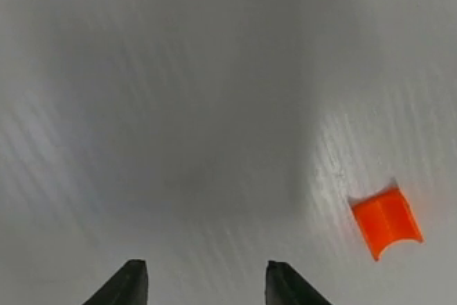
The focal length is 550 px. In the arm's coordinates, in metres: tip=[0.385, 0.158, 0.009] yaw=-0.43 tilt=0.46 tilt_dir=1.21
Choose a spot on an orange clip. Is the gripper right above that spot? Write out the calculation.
Orange clip: at (385, 216)
Where the gripper would land: (208, 233)
Error right in the image ≈ 0.054 m
Error up in the image ≈ 0.007 m
Image right, in the arm's axes = (cos(yaw), sin(yaw)) = (cos(-0.43), sin(-0.43)) = (0.909, -0.417)
Image up, in the arm's axes = (-sin(yaw), cos(yaw)) = (0.417, 0.909)
Move = error right · image right + error up · image up = 0.054 · (0.909, -0.417) + 0.007 · (0.417, 0.909) = (0.052, -0.016) m
Goal = tip + move = (0.385, 0.158) + (0.052, -0.016) = (0.437, 0.142) m
Length of the move = √(0.052² + (-0.016)²) = 0.054 m
Lined up (within 0.02 m)? 0.054 ≥ 0.02, so no
